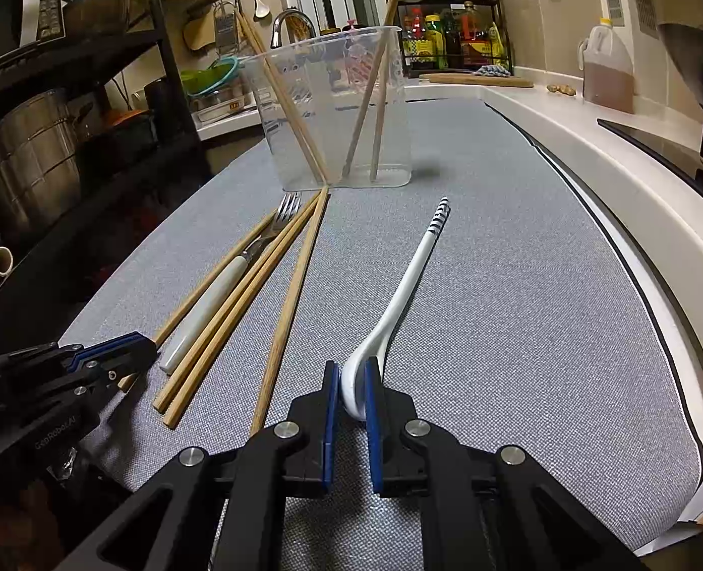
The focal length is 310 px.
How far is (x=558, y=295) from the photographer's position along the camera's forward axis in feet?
0.482

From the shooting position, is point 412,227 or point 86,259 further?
point 86,259

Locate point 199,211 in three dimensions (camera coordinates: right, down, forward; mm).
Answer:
(-183, -91, 336)

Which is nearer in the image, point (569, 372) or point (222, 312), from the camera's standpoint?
point (569, 372)

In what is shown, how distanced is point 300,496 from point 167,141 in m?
1.006

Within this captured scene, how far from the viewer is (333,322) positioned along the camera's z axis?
0.163 metres

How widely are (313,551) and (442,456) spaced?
6.3 cm

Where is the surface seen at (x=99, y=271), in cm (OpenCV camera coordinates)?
(-62.9, -4.0, 58.2)

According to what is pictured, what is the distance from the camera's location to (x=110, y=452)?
111mm

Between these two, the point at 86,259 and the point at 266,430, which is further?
the point at 86,259

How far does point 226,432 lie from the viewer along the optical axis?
121 millimetres

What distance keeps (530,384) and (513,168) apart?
25.6 centimetres

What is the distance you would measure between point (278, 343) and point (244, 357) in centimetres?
2.1

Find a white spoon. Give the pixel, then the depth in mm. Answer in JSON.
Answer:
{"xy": [401, 294], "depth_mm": 166}

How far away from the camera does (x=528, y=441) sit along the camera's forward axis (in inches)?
3.72

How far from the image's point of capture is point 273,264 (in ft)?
0.693

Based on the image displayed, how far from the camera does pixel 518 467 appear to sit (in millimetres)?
59

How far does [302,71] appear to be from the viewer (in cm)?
23.0
